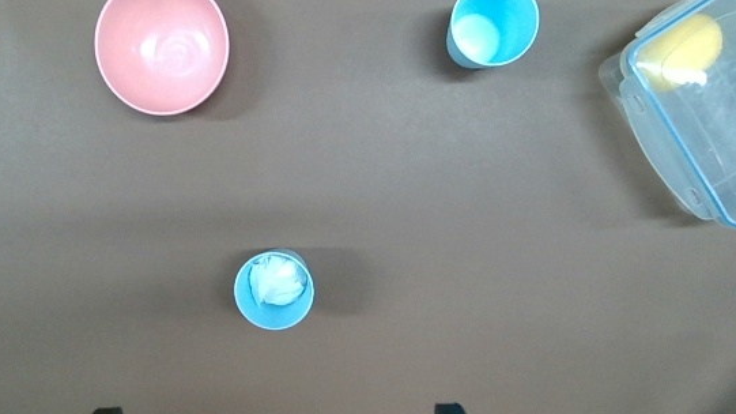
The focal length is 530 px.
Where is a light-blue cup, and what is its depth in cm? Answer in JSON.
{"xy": [495, 14], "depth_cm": 51.9}
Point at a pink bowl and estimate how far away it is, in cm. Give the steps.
Position in the image: (159, 30)
Opposite edges: (95, 44), (227, 44)
Span in the image = 227 - 95 = 132 px
True span: about 13.0 cm
Distance = focal length * true span / span in the image = 530 * 13.0 / 132 = 52.2 cm
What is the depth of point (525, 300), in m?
0.571
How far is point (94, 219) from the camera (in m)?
0.591
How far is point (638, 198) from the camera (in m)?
0.550
